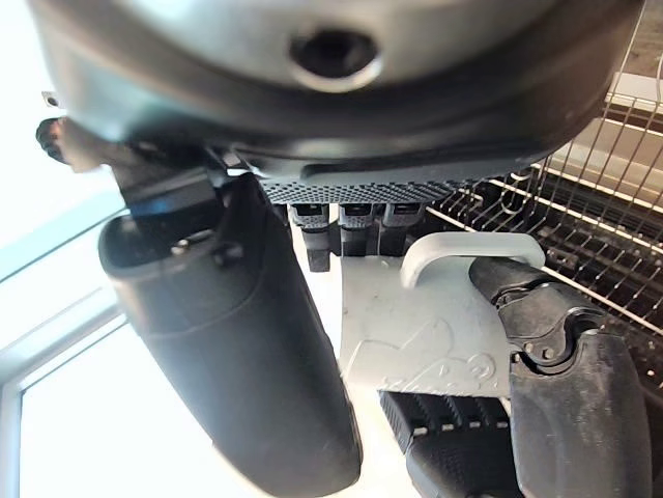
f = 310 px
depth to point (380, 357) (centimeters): 13
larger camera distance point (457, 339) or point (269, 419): point (457, 339)
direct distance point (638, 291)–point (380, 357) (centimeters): 45
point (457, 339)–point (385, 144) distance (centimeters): 10
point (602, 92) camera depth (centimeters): 5
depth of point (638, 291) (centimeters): 39
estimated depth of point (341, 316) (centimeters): 14
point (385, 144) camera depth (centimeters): 5
